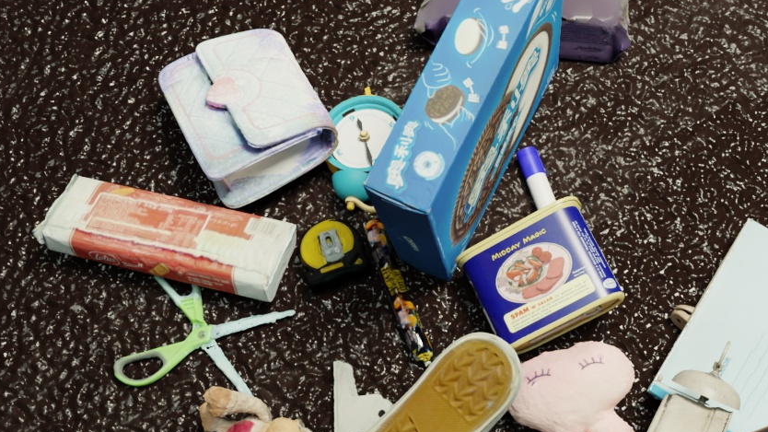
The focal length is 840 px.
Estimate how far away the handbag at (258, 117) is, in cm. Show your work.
Edge pixels: (205, 40), (287, 183)
True span ≈ 15.3 cm
Apparent span = √((287 - 205)² + (183 - 40)²) = 165 px
Depth = focal length × true span / apparent span = 840 × 15.3 / 165 = 77.9 cm
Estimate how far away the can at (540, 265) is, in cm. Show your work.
Edge pixels: (482, 308), (599, 247)
True span ≈ 11.2 cm
Apparent span = √((599 - 482)² + (308 - 247)²) = 132 px
Depth = focal length × true span / apparent span = 840 × 11.2 / 132 = 71.3 cm
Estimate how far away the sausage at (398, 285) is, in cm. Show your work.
Edge pixels: (367, 220), (426, 366)
True span ≈ 14.0 cm
Apparent span = √((426 - 367)² + (366 - 220)²) = 157 px
Depth = focal length × true span / apparent span = 840 × 14.0 / 157 = 74.9 cm
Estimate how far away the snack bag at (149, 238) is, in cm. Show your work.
Edge pixels: (50, 209), (288, 264)
True span ≈ 22.3 cm
Apparent span = √((288 - 50)² + (264 - 209)²) = 244 px
Depth = focal length × true span / apparent span = 840 × 22.3 / 244 = 76.8 cm
